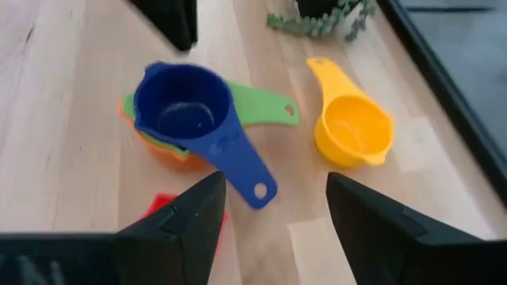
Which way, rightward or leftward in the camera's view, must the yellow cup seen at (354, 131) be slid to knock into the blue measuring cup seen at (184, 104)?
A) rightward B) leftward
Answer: B)
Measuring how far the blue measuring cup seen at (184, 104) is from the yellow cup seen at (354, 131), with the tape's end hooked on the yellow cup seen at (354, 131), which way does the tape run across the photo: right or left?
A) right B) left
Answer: B)
